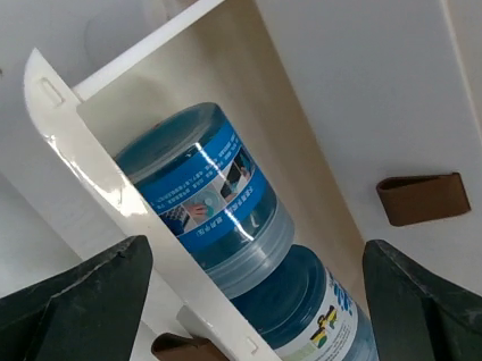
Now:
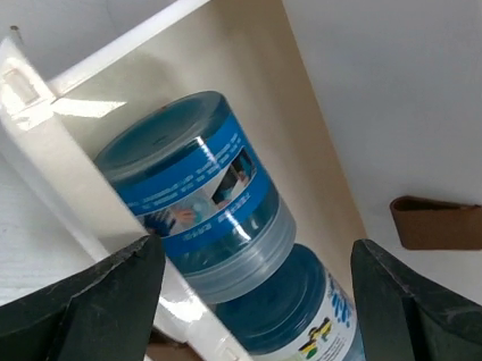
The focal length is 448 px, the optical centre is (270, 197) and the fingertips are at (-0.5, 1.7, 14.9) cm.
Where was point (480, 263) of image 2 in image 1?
[462, 229]
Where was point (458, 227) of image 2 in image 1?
[439, 196]
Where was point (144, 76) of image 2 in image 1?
[140, 96]
